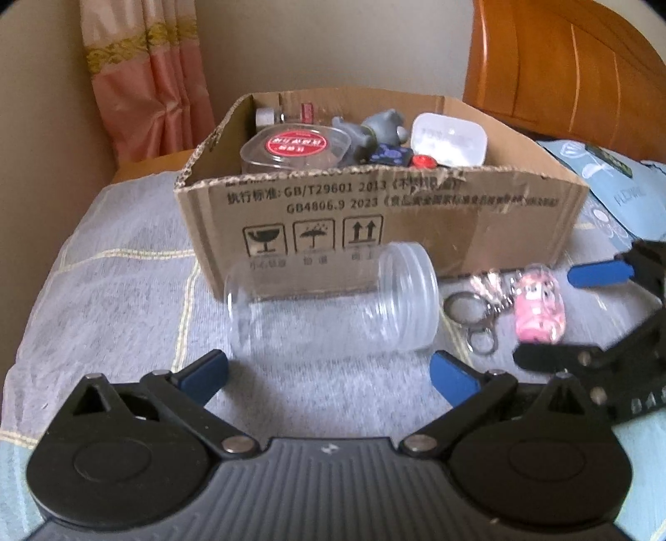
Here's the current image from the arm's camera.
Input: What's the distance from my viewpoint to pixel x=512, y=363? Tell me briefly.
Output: Depth: 14.8 centimetres.
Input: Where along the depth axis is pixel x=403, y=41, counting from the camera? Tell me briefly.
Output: Roughly 66.8 centimetres.
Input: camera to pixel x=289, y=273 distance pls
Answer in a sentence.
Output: I'd estimate 16.5 centimetres.
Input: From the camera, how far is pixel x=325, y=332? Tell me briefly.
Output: About 16.5 centimetres from the camera.
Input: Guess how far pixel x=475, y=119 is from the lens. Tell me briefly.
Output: 27.5 centimetres.
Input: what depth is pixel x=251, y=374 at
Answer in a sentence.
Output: It's about 14.6 centimetres away.
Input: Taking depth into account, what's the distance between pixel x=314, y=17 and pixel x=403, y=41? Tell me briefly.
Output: Just about 25.9 centimetres.
